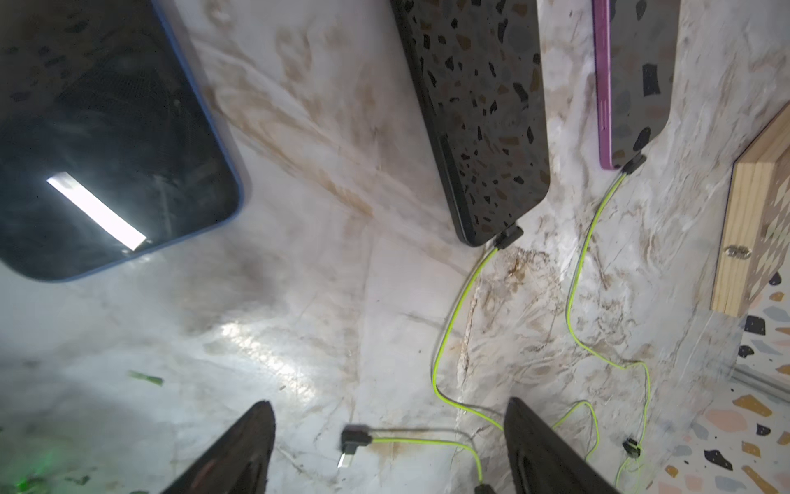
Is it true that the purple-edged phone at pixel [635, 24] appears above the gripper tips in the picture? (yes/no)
Yes.
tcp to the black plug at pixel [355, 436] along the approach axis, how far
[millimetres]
About 45 mm, forward only.
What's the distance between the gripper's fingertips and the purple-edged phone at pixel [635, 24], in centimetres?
It's 24.4 cm.
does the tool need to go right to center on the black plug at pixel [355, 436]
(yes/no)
no
